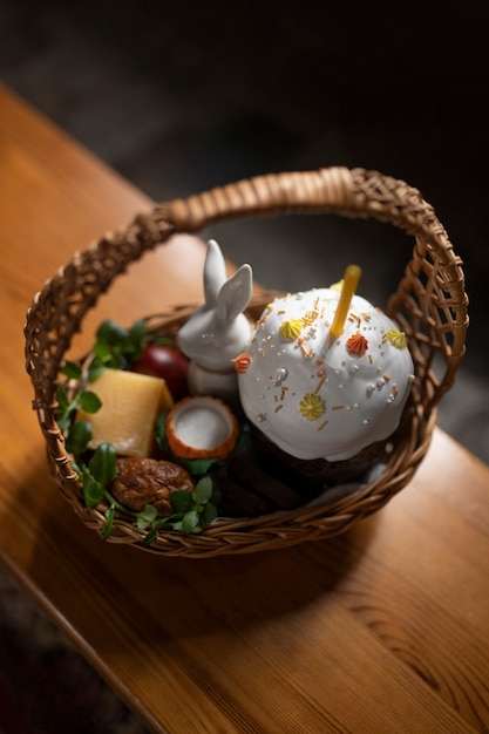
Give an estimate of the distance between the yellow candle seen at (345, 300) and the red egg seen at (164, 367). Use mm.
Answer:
Between the yellow candle seen at (345, 300) and the red egg seen at (164, 367), the distance is 201 mm.
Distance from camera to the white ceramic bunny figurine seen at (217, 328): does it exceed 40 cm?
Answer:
yep
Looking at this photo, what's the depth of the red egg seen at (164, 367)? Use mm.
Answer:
The red egg seen at (164, 367) has a depth from the camera of 994 mm.
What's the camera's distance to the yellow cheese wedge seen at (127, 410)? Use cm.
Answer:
The range from the camera to the yellow cheese wedge seen at (127, 410) is 95.4 cm.
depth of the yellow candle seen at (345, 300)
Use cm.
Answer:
The yellow candle seen at (345, 300) appears at a camera distance of 84.7 cm.
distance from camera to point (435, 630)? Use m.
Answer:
The distance between the lens and point (435, 630) is 0.931 m.
